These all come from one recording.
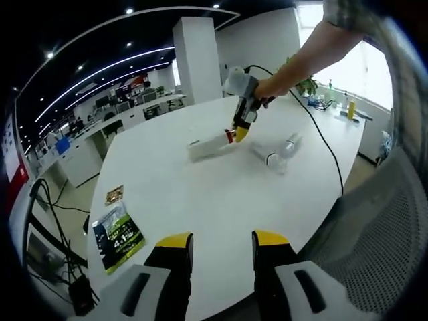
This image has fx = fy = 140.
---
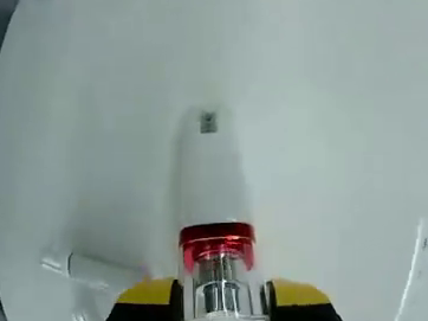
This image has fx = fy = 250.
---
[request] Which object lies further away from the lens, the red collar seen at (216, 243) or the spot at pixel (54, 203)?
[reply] the spot at pixel (54, 203)
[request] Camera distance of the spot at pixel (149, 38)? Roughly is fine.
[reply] 238 millimetres
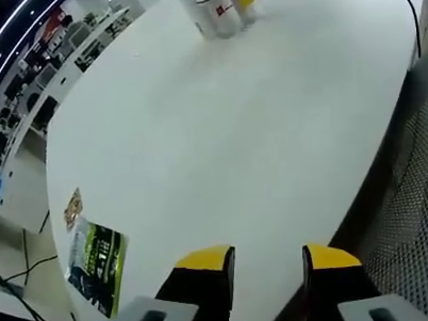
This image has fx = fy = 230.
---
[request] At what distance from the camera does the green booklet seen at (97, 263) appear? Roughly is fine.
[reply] 256 millimetres
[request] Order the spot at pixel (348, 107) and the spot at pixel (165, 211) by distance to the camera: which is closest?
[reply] the spot at pixel (348, 107)
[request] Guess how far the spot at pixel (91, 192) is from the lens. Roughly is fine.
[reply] 337 millimetres
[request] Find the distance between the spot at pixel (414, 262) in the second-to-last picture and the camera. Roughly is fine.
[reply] 228 millimetres
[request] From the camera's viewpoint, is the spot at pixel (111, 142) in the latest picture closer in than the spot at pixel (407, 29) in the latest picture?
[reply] nope
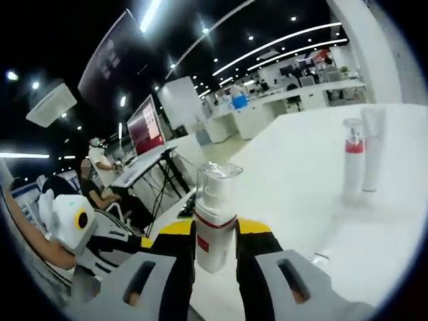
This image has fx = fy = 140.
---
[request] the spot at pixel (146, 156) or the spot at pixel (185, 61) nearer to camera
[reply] the spot at pixel (146, 156)
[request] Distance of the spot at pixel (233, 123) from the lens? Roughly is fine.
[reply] 3966 millimetres
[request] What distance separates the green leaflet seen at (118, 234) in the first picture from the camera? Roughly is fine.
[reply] 200 millimetres
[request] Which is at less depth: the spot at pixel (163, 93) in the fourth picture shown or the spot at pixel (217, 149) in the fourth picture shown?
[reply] the spot at pixel (217, 149) in the fourth picture shown
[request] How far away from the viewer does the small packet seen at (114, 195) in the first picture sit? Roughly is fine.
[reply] 295 millimetres
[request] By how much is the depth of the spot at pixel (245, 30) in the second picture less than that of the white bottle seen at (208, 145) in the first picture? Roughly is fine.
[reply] 145 millimetres
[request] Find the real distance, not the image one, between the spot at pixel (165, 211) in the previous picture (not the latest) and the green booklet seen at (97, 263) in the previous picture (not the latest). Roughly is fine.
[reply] 143 millimetres
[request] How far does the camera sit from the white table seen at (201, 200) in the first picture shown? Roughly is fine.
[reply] 265 millimetres
